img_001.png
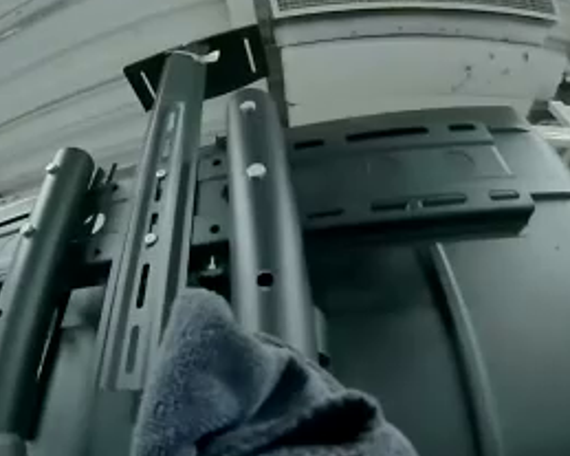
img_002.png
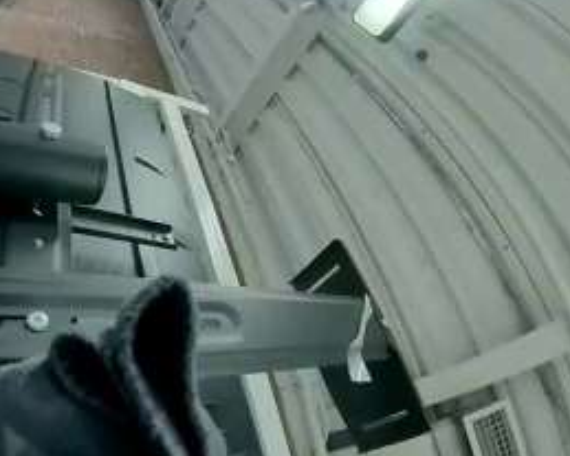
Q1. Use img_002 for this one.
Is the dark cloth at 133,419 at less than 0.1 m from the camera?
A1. Yes

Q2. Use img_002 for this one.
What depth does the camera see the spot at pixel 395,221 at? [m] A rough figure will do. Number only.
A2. 1.65

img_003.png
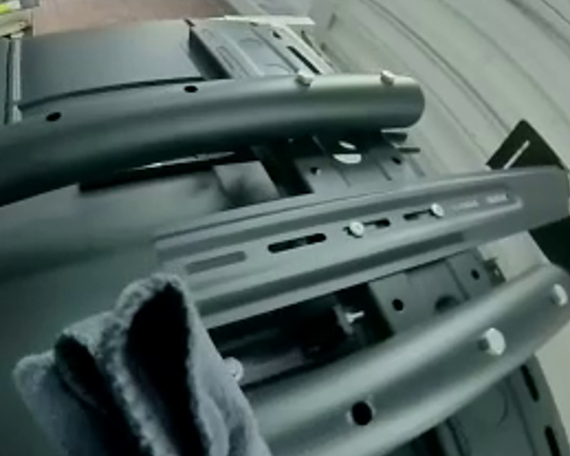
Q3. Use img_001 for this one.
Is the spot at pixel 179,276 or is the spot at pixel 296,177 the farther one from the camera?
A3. spot at pixel 296,177

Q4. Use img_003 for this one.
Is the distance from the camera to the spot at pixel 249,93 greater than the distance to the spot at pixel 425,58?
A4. No

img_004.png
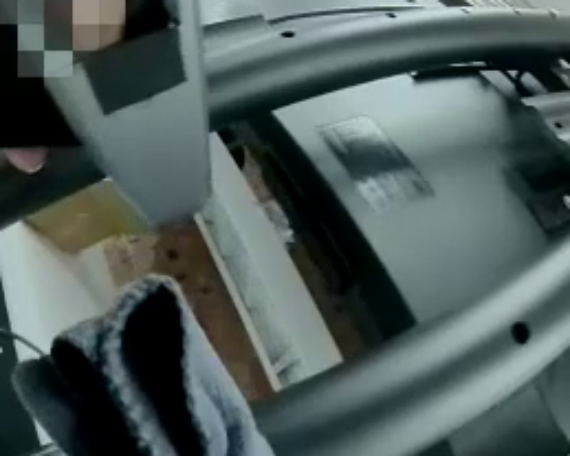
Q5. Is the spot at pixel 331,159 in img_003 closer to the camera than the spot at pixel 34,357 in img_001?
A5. No

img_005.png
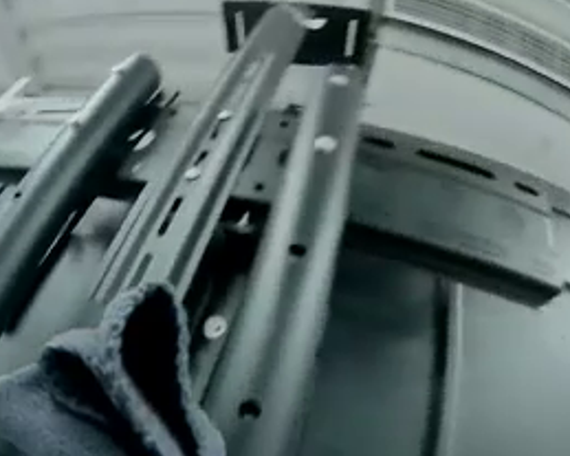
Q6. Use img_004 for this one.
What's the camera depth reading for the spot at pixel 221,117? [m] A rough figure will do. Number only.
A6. 0.22

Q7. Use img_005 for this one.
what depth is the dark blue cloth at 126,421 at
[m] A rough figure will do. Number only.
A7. 0.06

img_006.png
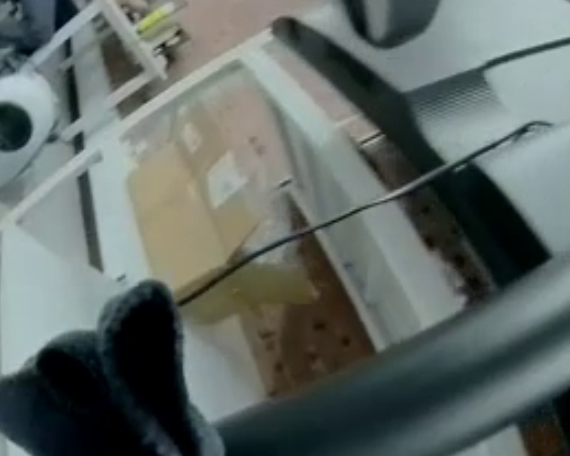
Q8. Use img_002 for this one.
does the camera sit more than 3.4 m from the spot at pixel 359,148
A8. No

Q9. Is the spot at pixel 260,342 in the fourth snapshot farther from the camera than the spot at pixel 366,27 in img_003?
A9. No

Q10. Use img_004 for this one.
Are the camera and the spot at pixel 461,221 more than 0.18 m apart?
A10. Yes

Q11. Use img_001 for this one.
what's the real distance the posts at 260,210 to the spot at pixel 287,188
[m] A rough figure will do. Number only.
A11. 0.03

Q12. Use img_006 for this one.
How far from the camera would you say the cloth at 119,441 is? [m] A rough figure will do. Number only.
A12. 0.06

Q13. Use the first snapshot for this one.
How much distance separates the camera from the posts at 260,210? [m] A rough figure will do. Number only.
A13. 0.23

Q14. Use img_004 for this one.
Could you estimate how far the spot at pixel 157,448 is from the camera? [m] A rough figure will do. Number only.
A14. 0.06

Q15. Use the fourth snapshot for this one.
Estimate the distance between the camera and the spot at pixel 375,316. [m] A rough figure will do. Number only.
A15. 0.26

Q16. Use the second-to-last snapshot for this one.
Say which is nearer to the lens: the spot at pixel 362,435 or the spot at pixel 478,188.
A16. spot at pixel 362,435

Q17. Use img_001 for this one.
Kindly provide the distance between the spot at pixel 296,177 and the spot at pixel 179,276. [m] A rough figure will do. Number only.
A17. 0.14

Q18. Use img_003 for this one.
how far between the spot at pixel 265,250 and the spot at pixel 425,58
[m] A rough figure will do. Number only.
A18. 2.08

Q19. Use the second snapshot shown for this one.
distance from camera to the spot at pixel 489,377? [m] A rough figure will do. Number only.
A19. 1.03

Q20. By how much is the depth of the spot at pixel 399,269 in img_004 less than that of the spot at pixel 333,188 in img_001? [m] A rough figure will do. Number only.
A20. 0.06

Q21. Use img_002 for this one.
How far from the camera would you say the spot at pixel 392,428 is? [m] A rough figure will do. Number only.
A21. 0.34

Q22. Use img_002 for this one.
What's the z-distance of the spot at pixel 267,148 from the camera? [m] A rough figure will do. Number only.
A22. 2.44

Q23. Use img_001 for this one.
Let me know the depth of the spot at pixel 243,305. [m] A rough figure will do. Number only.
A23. 0.18

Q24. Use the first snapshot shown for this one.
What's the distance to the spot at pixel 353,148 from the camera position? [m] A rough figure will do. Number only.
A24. 0.33

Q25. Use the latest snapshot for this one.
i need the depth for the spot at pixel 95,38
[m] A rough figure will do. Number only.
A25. 3.15

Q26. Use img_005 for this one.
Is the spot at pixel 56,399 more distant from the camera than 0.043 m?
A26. Yes

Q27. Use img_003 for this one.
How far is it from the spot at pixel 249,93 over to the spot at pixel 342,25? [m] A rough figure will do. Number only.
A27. 2.54

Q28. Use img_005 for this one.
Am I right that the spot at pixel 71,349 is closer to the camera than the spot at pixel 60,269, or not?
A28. Yes

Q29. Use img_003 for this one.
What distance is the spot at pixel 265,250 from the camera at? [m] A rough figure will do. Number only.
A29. 0.22

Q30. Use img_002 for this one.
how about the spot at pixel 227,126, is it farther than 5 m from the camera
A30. No

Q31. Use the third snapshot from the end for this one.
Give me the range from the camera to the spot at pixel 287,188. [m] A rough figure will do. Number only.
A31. 0.32

